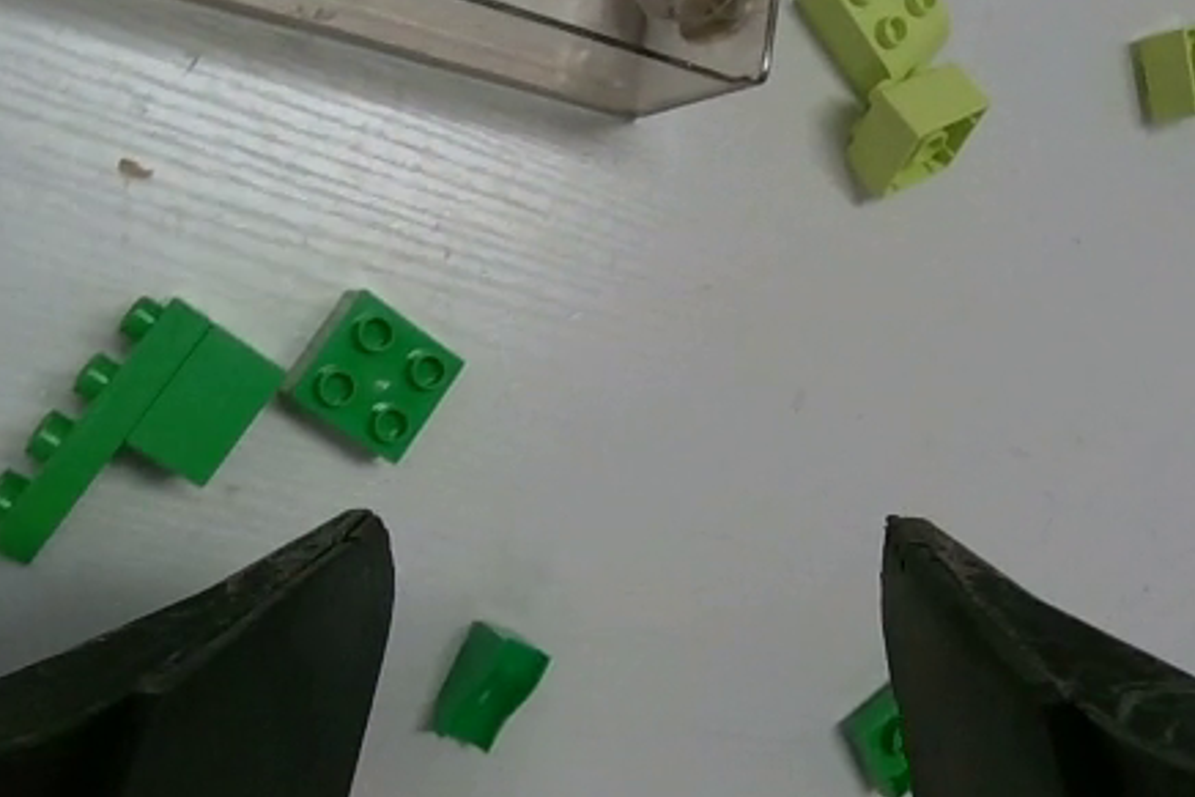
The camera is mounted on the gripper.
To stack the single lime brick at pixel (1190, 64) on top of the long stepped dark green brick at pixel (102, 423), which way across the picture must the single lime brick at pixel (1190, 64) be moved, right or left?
Left.
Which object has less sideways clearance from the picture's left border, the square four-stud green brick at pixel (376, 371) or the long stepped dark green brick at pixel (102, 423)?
The long stepped dark green brick.
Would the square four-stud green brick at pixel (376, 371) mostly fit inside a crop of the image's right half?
No.
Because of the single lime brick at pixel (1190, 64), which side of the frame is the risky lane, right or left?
Right.
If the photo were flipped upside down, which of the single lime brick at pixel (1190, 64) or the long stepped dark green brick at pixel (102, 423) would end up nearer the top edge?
The long stepped dark green brick.
